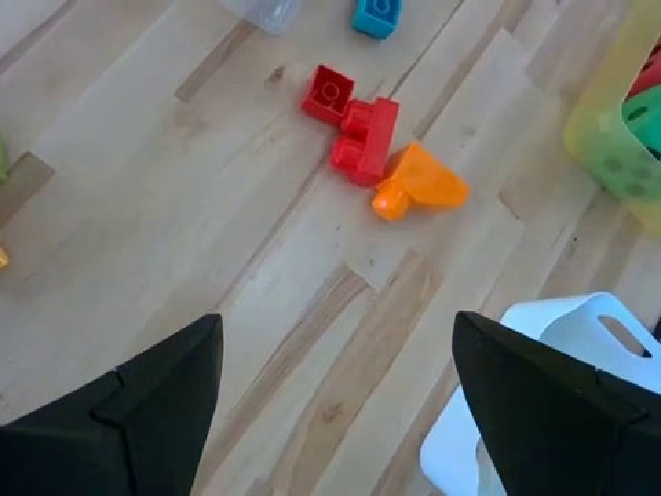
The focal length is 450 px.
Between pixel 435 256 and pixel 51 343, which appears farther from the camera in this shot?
pixel 435 256

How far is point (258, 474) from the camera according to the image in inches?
12.58

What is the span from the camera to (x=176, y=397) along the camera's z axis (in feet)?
0.246

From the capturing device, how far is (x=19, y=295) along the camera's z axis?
27.4 cm

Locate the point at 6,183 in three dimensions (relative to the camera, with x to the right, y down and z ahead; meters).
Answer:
(-0.212, -0.042, 0.277)

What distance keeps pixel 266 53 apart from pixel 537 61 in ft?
0.900

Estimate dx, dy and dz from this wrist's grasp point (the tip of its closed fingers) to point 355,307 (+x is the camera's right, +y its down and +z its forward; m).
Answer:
(0.017, 0.028, 0.248)

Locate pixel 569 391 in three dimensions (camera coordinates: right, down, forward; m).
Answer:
(0.036, 0.022, 0.069)

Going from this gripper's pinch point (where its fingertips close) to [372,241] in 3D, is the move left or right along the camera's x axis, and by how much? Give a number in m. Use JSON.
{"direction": "right", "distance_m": 0.031}

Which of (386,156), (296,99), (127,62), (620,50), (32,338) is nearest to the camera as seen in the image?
(32,338)

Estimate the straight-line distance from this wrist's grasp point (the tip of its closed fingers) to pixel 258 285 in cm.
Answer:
22.9

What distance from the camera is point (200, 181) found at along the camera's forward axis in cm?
32.2

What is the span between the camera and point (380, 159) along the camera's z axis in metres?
0.343

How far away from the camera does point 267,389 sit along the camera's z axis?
0.327m

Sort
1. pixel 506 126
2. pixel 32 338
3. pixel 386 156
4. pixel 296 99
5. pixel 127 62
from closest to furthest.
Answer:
pixel 32 338
pixel 127 62
pixel 296 99
pixel 386 156
pixel 506 126

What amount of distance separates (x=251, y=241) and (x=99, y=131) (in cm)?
13.1

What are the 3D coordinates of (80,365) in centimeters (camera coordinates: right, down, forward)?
(-16.6, 7.8, 28.4)

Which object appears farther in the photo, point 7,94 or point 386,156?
point 386,156

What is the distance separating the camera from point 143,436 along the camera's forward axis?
0.208 feet

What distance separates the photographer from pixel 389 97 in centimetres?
38.6

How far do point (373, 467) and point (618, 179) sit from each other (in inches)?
13.88

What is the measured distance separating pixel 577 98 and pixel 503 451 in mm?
475

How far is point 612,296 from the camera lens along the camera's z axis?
342 millimetres

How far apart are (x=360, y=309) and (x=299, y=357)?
6.2 centimetres

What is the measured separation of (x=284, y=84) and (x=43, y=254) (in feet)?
0.705

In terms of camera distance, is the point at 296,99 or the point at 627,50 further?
the point at 627,50

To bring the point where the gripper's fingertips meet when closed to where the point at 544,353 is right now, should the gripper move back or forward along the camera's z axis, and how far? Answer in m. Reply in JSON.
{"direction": "back", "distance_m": 0.026}
